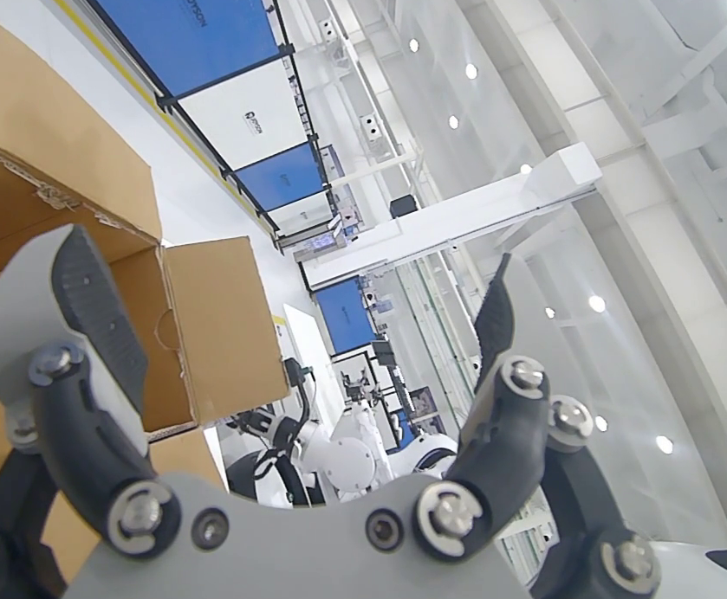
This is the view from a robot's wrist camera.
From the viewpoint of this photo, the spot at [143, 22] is 2.2 m away.
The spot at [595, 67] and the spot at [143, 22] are 5.0 m apart.
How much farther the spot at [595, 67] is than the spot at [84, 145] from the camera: 4.5 m.
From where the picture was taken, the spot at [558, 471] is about 0.1 m away.
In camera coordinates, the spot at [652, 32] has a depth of 4.1 m.
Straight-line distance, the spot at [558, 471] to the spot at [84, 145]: 0.5 m.
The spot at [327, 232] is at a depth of 6.5 m.
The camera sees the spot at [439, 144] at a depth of 6.9 m.
